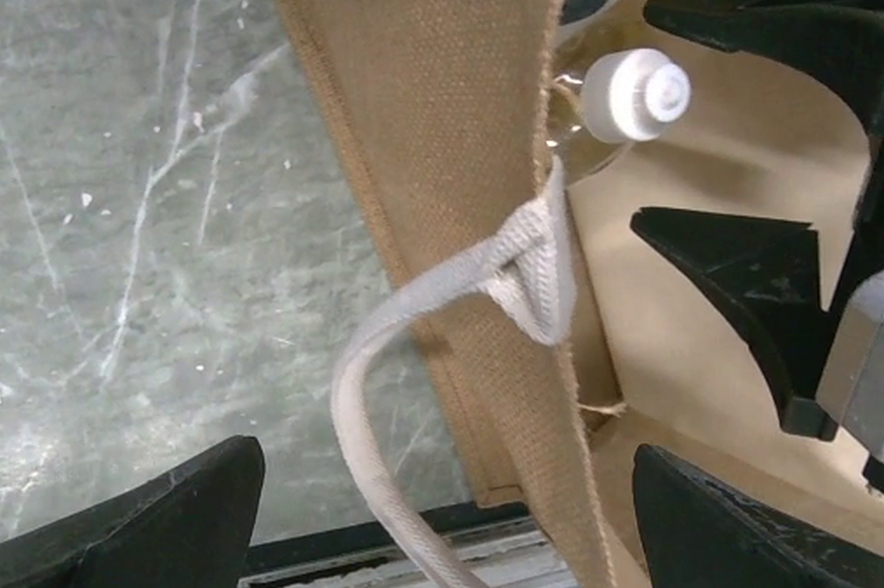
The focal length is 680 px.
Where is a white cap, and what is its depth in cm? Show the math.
Location: (636, 91)
Opposite edges: (582, 102), (689, 89)
Size in the image = √((689 - 582)² + (102 - 89)²) = 108 px
Physical size ≈ 3.6 cm
Depth = focal length · physical size / size in the image = 680 · 3.6 / 108 = 22.7 cm
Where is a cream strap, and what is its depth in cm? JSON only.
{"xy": [519, 267], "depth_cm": 15.9}
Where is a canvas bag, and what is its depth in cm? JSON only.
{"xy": [423, 40], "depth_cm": 21.1}
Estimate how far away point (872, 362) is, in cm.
14.8
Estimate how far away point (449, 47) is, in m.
0.197
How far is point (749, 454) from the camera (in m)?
0.384
